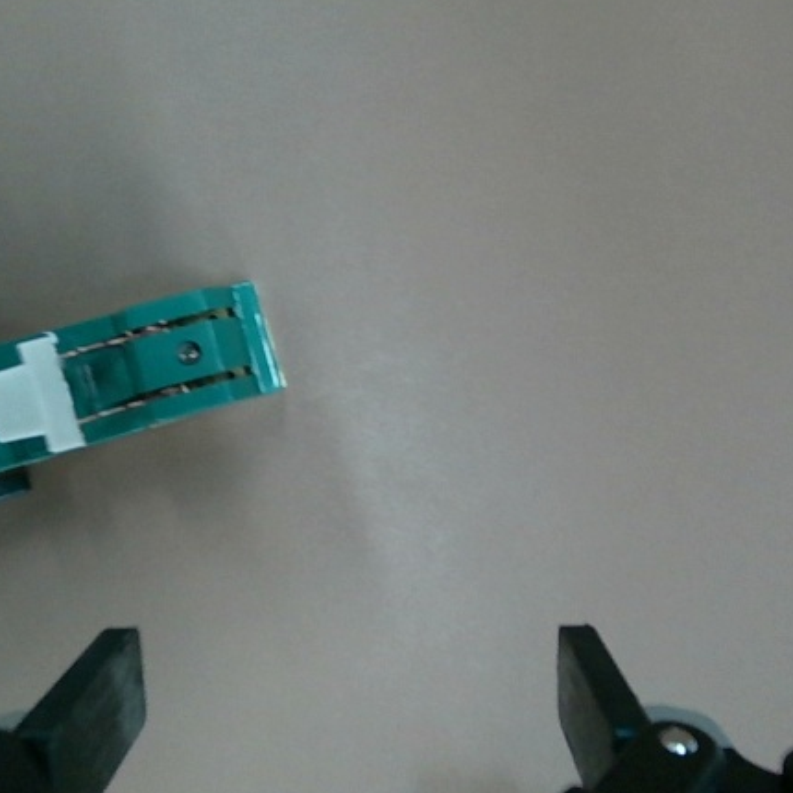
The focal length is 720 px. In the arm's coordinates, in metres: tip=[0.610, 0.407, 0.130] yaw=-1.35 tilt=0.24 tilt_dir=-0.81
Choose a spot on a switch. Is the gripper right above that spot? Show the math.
Switch: pixel (98, 380)
Spot straight below the gripper: (299, 541)
Offset right in the picture ≈ -0.072 m
Offset up in the picture ≈ 0.066 m
Picture right, in the arm's axes = (cos(yaw), sin(yaw)) = (cos(-1.35), sin(-1.35)) = (0.219, -0.976)
Picture up, in the arm's axes = (-sin(yaw), cos(yaw)) = (0.976, 0.219)
Move = offset right × picture right + offset up × picture up = -0.072 × (0.219, -0.976) + 0.066 × (0.976, 0.219) = (0.049, 0.085) m
Goal = tip + move = (0.610, 0.407) + (0.049, 0.085) = (0.659, 0.492) m
Distance to move = √(0.049² + 0.085²) = 0.098 m
Lined up (within 0.02 m)? 0.098 ≥ 0.02, so no
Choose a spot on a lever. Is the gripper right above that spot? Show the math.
Lever: pixel (23, 393)
Spot straight below the gripper: (299, 541)
Offset right in the picture ≈ -0.092 m
Offset up in the picture ≈ 0.062 m
Picture right, in the arm's axes = (cos(yaw), sin(yaw)) = (cos(-1.35), sin(-1.35)) = (0.219, -0.976)
Picture up, in the arm's axes = (-sin(yaw), cos(yaw)) = (0.976, 0.219)
Move = offset right × picture right + offset up × picture up = -0.092 × (0.219, -0.976) + 0.062 × (0.976, 0.219) = (0.040, 0.103) m
Goal = tip + move = (0.610, 0.407) + (0.040, 0.103) = (0.650, 0.510) m
Distance to move = √(0.040² + 0.103²) = 0.110 m
Lined up (within 0.02 m)? 0.110 ≥ 0.02, so no
